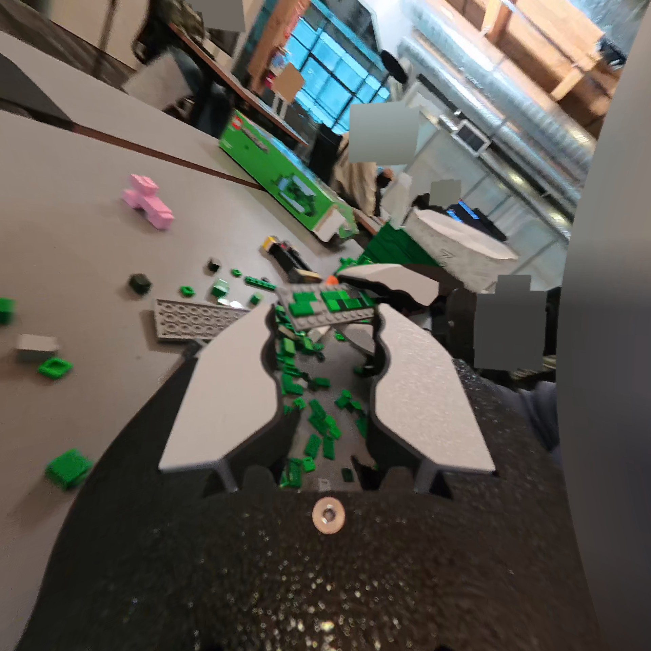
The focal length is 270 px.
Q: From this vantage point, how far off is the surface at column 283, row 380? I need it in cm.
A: Measured from the camera, the surface at column 283, row 380 is 21.0 centimetres away.
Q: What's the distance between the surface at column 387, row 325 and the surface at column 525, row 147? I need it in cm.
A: Straight-line distance, the surface at column 387, row 325 to the surface at column 525, row 147: 586.2 centimetres.
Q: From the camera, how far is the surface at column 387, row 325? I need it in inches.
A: From where the picture was taken, the surface at column 387, row 325 is about 4.3 inches away.
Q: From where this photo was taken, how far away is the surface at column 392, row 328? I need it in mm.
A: The surface at column 392, row 328 appears at a camera distance of 108 millimetres.
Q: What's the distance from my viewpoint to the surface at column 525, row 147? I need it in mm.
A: Measured from the camera, the surface at column 525, row 147 is 4252 millimetres away.
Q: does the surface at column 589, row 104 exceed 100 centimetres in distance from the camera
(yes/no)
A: Yes.
